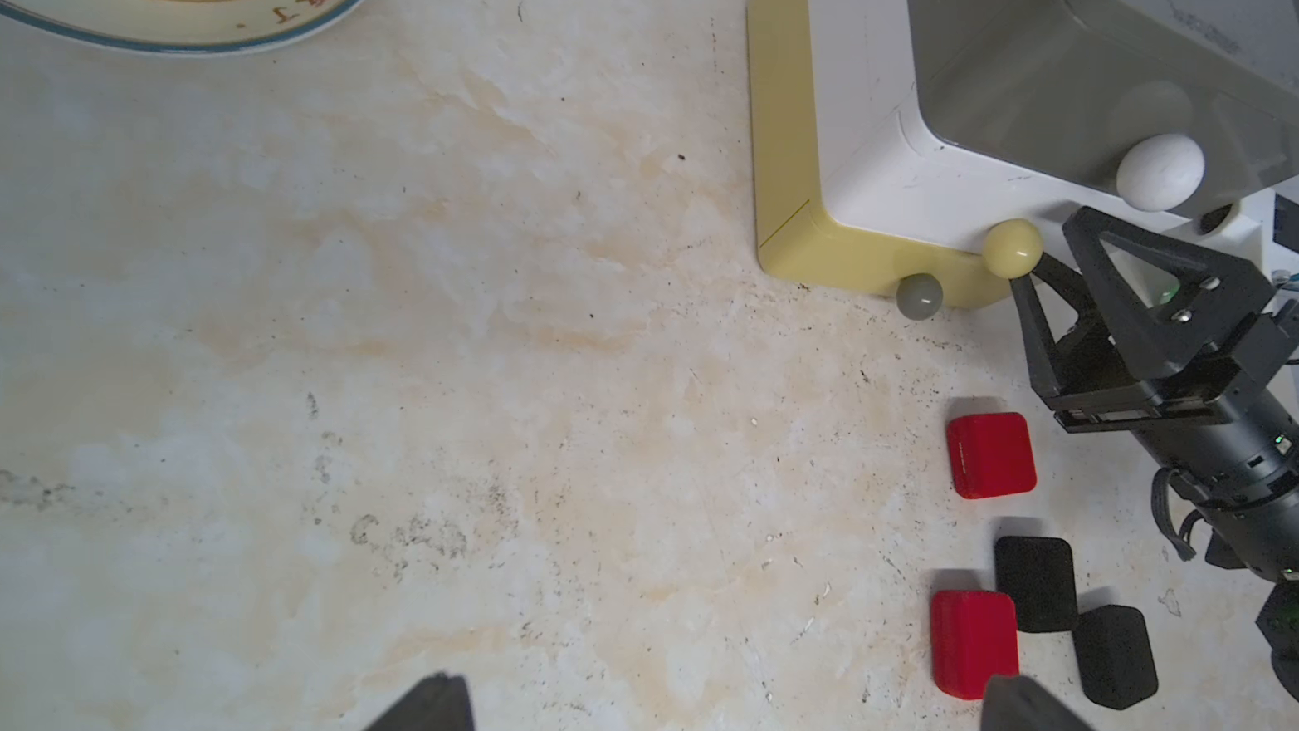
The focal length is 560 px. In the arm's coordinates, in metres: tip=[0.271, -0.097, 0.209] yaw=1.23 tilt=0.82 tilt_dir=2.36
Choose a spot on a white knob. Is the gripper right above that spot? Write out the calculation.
White knob: pixel (1164, 164)
Going straight down, the gripper lands at: (540, 589)
Gap right in the image: about 0.200 m
Gap up in the image: about 0.155 m
Image right, in the arm's axes = (cos(yaw), sin(yaw)) = (cos(1.23), sin(1.23)) = (0.334, 0.942)
Image up, in the arm's axes = (-sin(yaw), cos(yaw)) = (-0.942, 0.334)
Move = gap right * image right + gap up * image up = 0.200 * (0.334, 0.942) + 0.155 * (-0.942, 0.334) = (-0.079, 0.240) m
New position = tip + move = (0.271, -0.097) + (-0.079, 0.240) = (0.192, 0.143) m
Distance to move = sqrt((-0.079)^2 + 0.240^2) = 0.253 m
Lined up (within 0.02 m)? 0.253 >= 0.02, so no
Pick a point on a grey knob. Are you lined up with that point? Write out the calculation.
Grey knob: pixel (920, 296)
Going straight down, the gripper lands at: (540, 589)
Gap right in the image: about 0.211 m
Gap up in the image: about 0.156 m
Image right, in the arm's axes = (cos(yaw), sin(yaw)) = (cos(1.23), sin(1.23)) = (0.334, 0.942)
Image up, in the arm's axes = (-sin(yaw), cos(yaw)) = (-0.942, 0.334)
Move = gap right * image right + gap up * image up = 0.211 * (0.334, 0.942) + 0.156 * (-0.942, 0.334) = (-0.076, 0.251) m
New position = tip + move = (0.271, -0.097) + (-0.076, 0.251) = (0.195, 0.154) m
Distance to move = sqrt((-0.076)^2 + 0.251^2) = 0.262 m
Lined up (within 0.02 m)? 0.262 >= 0.02, so no
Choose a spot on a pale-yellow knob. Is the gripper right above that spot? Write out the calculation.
Pale-yellow knob: pixel (1014, 244)
Going straight down, the gripper lands at: (540, 589)
Gap right in the image: about 0.207 m
Gap up in the image: about 0.157 m
Image right, in the arm's axes = (cos(yaw), sin(yaw)) = (cos(1.23), sin(1.23)) = (0.334, 0.942)
Image up, in the arm's axes = (-sin(yaw), cos(yaw)) = (-0.942, 0.334)
Move = gap right * image right + gap up * image up = 0.207 * (0.334, 0.942) + 0.157 * (-0.942, 0.334) = (-0.079, 0.247) m
New position = tip + move = (0.271, -0.097) + (-0.079, 0.247) = (0.192, 0.150) m
Distance to move = sqrt((-0.079)^2 + 0.247^2) = 0.259 m
Lined up (within 0.02 m)? 0.259 >= 0.02, so no
